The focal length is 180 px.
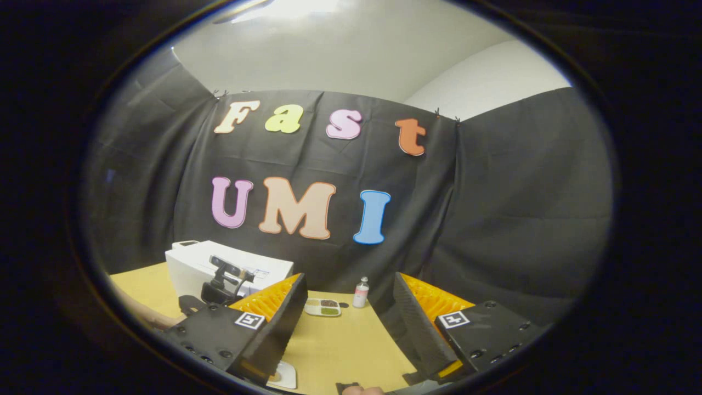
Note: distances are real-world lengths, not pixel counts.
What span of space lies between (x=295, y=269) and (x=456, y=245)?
0.82 metres

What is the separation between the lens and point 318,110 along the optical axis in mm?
895

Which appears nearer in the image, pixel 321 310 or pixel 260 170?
pixel 321 310

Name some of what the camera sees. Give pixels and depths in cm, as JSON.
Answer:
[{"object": "small compartment tray", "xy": [322, 307], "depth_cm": 63.7}, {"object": "small bottle", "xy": [360, 292], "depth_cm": 70.3}]

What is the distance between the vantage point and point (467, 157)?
818 millimetres

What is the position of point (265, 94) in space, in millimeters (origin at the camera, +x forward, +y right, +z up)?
(882, -585, 812)

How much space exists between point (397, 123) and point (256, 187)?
2.876 ft

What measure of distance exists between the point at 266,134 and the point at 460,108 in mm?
1456

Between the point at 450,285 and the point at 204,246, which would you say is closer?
the point at 204,246

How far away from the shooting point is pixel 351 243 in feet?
2.81

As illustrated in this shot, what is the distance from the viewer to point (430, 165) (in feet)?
2.98

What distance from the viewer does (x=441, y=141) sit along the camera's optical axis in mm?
922

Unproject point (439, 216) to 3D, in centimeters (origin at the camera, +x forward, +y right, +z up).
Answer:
(88.4, 47.6, -9.9)

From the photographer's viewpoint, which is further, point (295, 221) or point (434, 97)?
point (434, 97)

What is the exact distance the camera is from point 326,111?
2.955ft

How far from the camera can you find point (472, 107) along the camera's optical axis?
93.7 centimetres

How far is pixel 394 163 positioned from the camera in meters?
0.90

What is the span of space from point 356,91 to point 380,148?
5.604 feet
